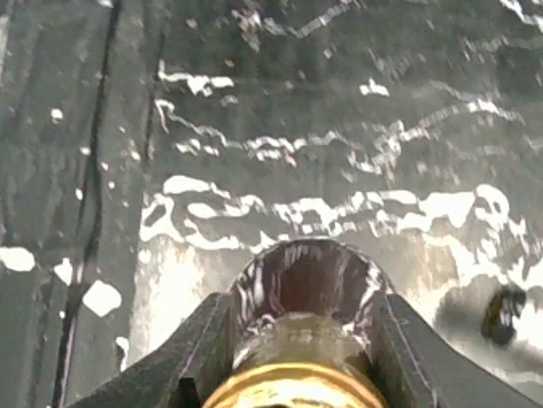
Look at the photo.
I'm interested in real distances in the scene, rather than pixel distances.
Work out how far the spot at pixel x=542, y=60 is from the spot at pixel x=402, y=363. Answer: approx. 36.9 centimetres
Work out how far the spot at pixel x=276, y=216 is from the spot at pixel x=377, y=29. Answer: approx. 13.2 centimetres
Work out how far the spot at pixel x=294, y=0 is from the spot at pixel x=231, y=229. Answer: approx. 14.9 centimetres
